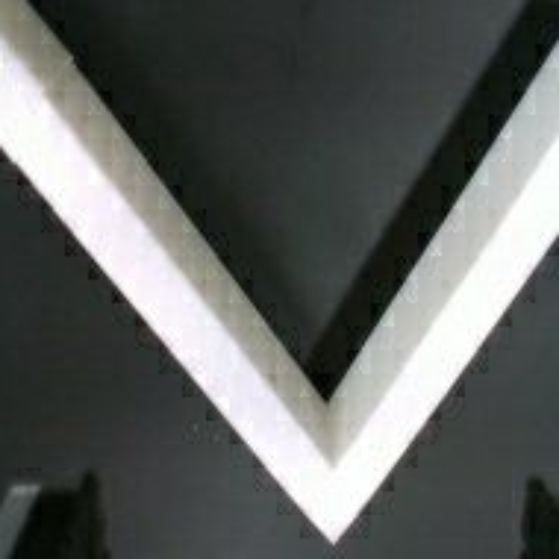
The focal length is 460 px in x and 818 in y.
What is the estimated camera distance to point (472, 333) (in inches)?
7.87

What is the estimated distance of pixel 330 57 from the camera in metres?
0.20

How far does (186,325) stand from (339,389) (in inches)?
3.25

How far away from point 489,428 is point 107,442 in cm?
20.5

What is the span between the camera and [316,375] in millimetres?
239

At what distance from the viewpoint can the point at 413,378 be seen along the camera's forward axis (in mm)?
204

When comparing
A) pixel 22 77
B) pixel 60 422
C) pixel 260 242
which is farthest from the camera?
pixel 60 422

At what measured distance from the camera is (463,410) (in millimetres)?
249

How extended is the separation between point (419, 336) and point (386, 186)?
42 mm

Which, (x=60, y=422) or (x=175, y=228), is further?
(x=60, y=422)

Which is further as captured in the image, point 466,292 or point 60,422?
point 60,422

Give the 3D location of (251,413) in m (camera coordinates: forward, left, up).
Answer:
(0.210, 0.013, -0.034)

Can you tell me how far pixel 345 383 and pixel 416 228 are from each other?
5.5 centimetres

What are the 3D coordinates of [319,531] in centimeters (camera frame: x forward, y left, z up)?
(26.7, -2.3, -8.1)

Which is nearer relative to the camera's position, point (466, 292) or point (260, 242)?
point (466, 292)

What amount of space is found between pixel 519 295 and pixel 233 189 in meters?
0.14

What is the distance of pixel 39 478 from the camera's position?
9.92 inches

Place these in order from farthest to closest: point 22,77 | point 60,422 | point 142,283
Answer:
point 60,422, point 142,283, point 22,77

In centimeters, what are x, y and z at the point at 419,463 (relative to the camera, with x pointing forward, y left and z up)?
(25.7, -7.7, -5.7)

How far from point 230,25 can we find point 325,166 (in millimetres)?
54

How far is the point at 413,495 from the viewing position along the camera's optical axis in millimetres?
263

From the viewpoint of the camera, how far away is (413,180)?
0.21 m

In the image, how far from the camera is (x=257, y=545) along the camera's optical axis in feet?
0.88
